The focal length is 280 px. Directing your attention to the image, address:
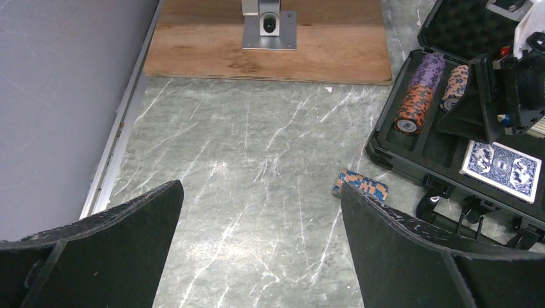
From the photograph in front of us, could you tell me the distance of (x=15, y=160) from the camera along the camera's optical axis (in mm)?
330

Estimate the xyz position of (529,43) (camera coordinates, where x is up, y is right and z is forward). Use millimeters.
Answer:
(112, 257, 274)

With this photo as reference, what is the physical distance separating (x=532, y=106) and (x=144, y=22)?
25.49 inches

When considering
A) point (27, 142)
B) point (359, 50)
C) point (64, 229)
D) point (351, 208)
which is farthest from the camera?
point (359, 50)

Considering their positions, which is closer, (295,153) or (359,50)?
(295,153)

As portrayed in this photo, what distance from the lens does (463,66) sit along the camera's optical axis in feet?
1.416

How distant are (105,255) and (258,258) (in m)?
0.316

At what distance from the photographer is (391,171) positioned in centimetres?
41.2

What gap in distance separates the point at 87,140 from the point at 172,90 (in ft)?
0.521

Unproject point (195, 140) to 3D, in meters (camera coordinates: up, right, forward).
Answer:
(0.024, -0.124, 0.448)

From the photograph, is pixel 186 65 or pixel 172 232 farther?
pixel 186 65

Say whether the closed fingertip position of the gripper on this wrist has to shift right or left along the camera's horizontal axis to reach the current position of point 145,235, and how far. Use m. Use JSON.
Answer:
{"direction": "left", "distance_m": 0.043}

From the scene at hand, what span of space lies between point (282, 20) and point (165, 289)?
0.494 m

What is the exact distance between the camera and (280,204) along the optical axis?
407mm

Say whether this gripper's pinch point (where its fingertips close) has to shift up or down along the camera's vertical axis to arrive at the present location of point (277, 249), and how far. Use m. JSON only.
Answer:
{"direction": "down", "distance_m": 0.112}

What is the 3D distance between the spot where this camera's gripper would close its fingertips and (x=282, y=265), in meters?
0.260

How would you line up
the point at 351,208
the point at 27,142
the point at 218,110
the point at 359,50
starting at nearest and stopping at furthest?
the point at 351,208
the point at 27,142
the point at 218,110
the point at 359,50

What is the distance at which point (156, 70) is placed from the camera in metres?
0.490

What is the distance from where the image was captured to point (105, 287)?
8.2 centimetres

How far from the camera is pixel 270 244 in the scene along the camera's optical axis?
38.4 cm

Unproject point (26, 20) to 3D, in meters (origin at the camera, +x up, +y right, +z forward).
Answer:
(0.162, -0.293, 0.328)

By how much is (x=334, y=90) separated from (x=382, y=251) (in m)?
0.425

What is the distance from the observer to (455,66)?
44.4cm

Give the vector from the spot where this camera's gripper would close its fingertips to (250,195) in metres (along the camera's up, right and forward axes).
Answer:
(-0.041, -0.025, 0.263)

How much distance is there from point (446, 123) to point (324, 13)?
0.323 m

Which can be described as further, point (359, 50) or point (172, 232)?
point (359, 50)

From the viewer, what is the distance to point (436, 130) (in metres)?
0.413
